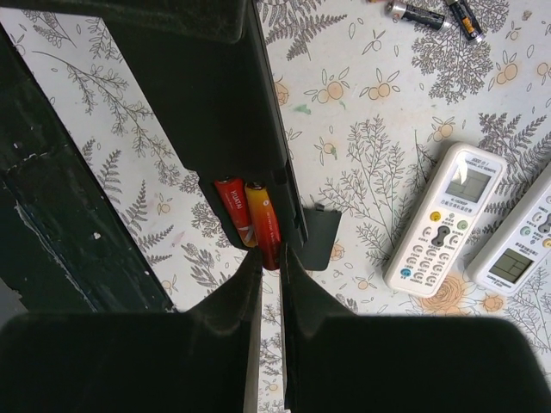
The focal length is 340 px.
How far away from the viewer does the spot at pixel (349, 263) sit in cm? The spot at pixel (349, 263) sits about 30.2 centimetres away.
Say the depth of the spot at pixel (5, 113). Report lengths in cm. About 24.7 centimetres.
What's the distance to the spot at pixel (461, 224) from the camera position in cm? The depth is 26.6 centimetres.
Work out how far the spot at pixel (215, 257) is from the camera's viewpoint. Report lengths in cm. Depth: 29.4 centimetres.
